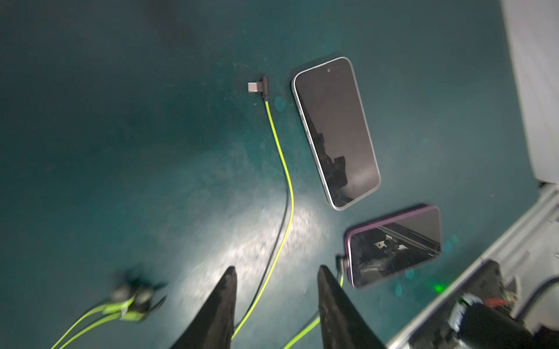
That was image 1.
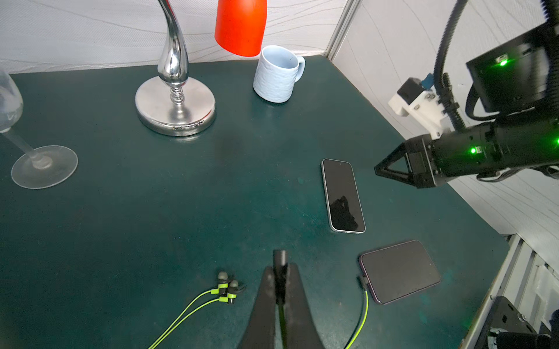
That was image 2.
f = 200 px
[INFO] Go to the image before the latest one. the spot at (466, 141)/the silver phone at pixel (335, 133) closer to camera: The silver phone at pixel (335, 133)
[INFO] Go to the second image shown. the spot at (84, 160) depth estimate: 301 millimetres
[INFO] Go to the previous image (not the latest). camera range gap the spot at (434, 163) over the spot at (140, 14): 112 millimetres
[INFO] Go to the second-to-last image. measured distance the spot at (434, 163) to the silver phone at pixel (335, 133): 165 millimetres
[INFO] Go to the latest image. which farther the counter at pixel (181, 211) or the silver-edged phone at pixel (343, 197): The silver-edged phone
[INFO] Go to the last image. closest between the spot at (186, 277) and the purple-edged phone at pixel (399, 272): The spot at (186, 277)
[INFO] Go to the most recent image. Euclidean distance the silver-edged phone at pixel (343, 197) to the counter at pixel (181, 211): 294 millimetres
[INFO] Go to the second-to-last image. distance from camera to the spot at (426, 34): 245 millimetres
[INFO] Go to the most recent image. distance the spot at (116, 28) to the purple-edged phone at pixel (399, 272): 679 millimetres
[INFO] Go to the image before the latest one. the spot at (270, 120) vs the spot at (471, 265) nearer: The spot at (270, 120)
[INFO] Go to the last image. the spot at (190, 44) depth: 469 millimetres
